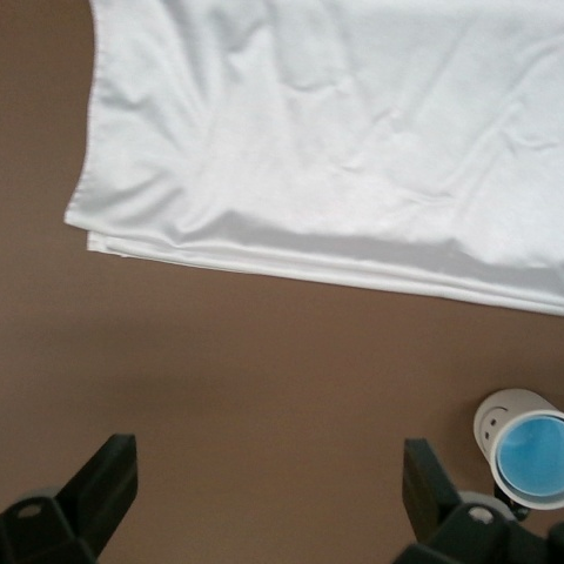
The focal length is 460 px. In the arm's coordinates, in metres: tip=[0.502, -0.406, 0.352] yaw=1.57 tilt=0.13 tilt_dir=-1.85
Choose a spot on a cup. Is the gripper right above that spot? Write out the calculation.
Cup: at (539, 451)
Going straight down, the gripper lands at: (331, 324)
Offset right in the picture ≈ 0.213 m
Offset up in the picture ≈ -0.128 m
Picture right, in the arm's axes = (cos(yaw), sin(yaw)) = (cos(1.57), sin(1.57)) = (0.001, 1.000)
Picture up, in the arm's axes = (-sin(yaw), cos(yaw)) = (-1.000, 0.001)
Move = offset right · picture right + offset up · picture up = 0.213 · (0.001, 1.000) + (-0.128) · (-1.000, 0.001) = (0.128, 0.213) m
Target = tip + move = (0.502, -0.406) + (0.128, 0.213) = (0.630, -0.193) m
Length of the move = √(0.128² + 0.213²) = 0.249 m
Lined up (within 0.02 m)? 0.249 ≥ 0.02, so no
